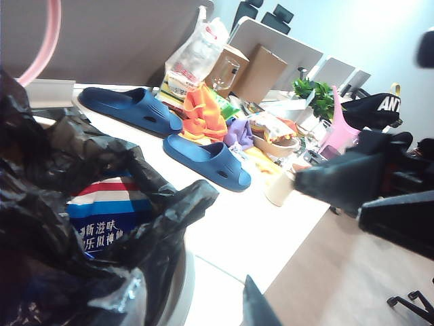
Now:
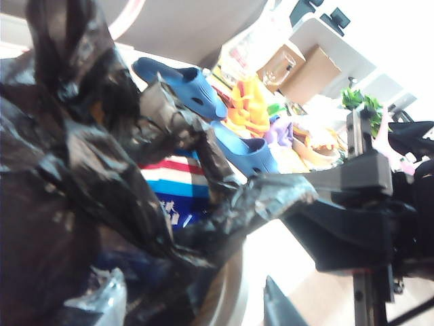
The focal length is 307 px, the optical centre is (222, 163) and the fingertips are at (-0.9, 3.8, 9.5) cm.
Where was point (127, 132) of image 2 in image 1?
[41, 166]
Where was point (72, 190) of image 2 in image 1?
out of view
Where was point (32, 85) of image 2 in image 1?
out of view
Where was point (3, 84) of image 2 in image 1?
out of view
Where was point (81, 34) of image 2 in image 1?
out of view
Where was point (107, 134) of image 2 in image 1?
[3, 172]
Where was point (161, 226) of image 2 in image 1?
[72, 244]
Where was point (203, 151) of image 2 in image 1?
[134, 168]
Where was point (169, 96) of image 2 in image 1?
[78, 127]
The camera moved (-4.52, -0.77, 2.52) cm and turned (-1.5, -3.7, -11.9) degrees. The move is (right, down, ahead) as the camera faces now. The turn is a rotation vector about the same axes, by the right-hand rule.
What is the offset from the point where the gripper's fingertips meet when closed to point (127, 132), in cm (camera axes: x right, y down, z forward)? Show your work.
In image 1: (41, 166)
Lens distortion: small
With the camera's turn undone = (41, 166) rotated by (1.5, 3.7, 11.9) degrees = (70, 124)
Parallax in x = 70 - 127 = -57 px
Pixels from centre = 70 - 222 = -152 px
Depth = (focal length · move right - pixels from centre · move ahead) / parallax = (307 · (-4.52) - (-152) · 2.52) / (-57) = (-1387.64 - (-383.04)) / (-57) = -1004.6 / (-57) = 17.6 cm
Right of the camera = (x - centre x) · depth / focal length = (127 - 222) · 17.6 / 307 = -5.4 cm
Down from the camera = (y - centre y) · depth / focal length = (132 - 163) · 17.6 / 307 = -1.8 cm
Offset = (right, down, depth) - fingertips = (-5.4, -1.8, 17.6) - (-0.9, 3.8, 9.5) = (-4.5, -5.6, 8.1) cm
Would closing now pinch that exact spot? no
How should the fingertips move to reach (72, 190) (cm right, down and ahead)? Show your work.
In image 1: out of view, so can't triangulate
Depth by eye ≈ 11.2 cm
Right of the camera = (x - centre x) · depth / focal length = (72 - 222) · 11.2 / 307 = -5.5 cm
Down from the camera = (y - centre y) · depth / focal length = (190 - 163) · 11.2 / 307 = 1.0 cm
Offset = (right, down, depth) - fingertips = (-5.5, 1.0, 11.2) - (-0.9, 3.8, 9.5) = (-4.6, -2.8, 1.7) cm
Would closing now pinch that exact spot? no
